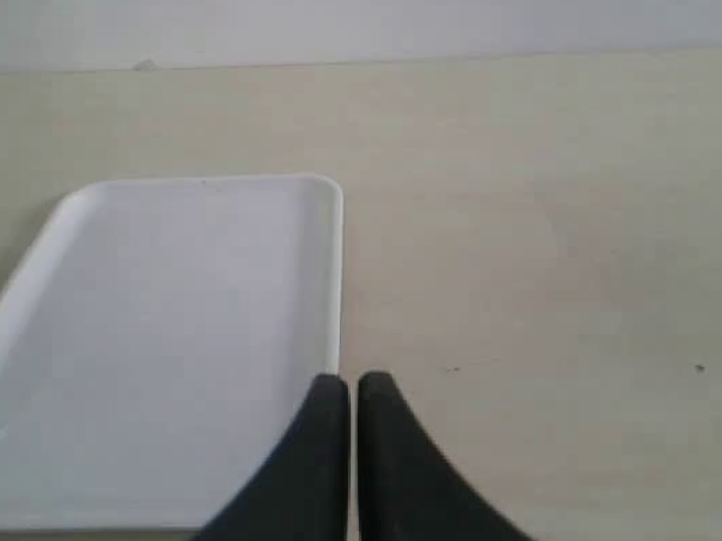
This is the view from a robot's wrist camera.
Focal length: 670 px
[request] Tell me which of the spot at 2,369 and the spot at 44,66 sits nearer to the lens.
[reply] spot at 2,369
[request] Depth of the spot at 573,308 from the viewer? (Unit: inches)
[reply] 15.9
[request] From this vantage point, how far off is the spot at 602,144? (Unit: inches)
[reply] 21.7
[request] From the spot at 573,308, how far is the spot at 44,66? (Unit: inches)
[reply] 23.5
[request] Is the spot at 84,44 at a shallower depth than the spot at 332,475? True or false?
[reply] False.
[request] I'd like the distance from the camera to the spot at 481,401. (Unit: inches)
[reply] 13.9
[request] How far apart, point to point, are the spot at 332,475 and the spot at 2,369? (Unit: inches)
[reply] 14.1
